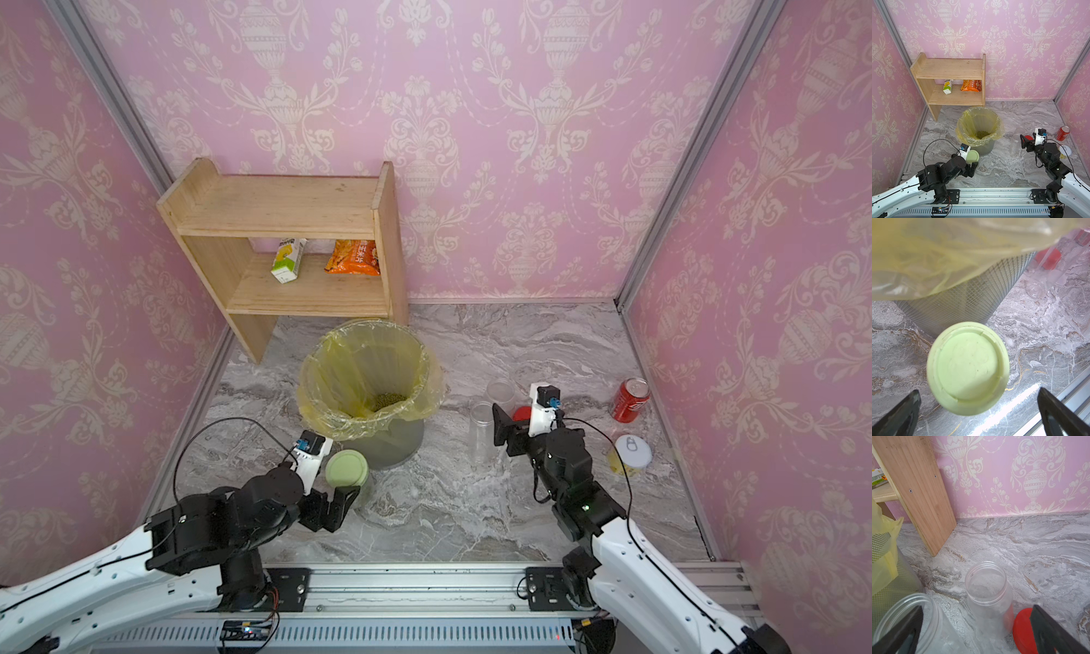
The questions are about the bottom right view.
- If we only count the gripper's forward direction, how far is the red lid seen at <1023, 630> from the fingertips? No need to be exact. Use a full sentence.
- Only counting the approach direction, the red lid seen at <1023, 630> is forward of the fingertip plane by 6 centimeters.
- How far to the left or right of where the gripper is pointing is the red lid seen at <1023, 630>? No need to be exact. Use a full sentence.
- Compared with the fingertips, the red lid seen at <1023, 630> sits off to the side by 8 centimeters right.
